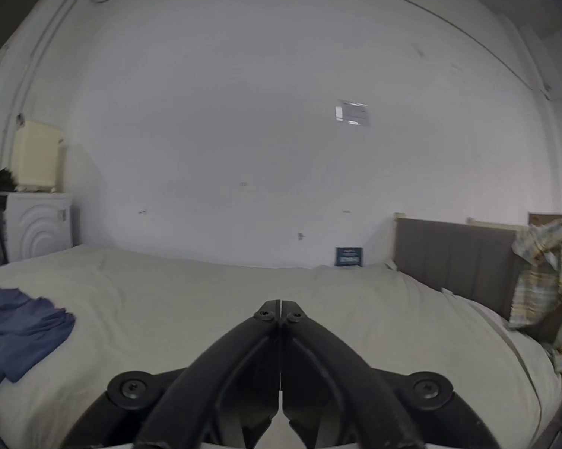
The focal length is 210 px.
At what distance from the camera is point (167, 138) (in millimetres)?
1115

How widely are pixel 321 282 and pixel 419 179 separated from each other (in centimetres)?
100.7

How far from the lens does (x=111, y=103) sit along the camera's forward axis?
1050 mm

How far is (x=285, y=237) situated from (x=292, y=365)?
3.715 ft

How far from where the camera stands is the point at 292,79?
3.695 feet

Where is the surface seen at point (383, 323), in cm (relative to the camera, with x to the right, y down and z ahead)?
(30.3, 30.0, 54.3)

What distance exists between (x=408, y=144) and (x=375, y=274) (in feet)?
2.976

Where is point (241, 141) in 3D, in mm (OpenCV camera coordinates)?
(-230, -481, 1148)

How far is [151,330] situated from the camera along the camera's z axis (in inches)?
17.22

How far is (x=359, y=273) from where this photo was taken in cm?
106.1

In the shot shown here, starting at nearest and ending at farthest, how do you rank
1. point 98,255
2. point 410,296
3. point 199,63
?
point 410,296 < point 98,255 < point 199,63

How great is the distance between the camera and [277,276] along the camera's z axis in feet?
3.285

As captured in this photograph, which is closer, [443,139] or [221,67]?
[221,67]

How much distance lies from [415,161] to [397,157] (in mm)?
157

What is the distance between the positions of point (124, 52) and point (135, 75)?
36.6 cm

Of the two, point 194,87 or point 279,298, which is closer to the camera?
point 279,298

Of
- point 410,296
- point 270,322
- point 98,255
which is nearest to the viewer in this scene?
point 270,322

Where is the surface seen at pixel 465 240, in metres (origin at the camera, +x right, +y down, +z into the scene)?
(0.708, 0.074, 0.613)

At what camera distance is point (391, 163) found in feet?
3.986

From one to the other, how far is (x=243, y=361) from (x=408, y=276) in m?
1.120

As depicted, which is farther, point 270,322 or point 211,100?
point 211,100

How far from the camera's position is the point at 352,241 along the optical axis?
124.0 cm

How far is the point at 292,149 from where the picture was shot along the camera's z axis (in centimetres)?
117.1
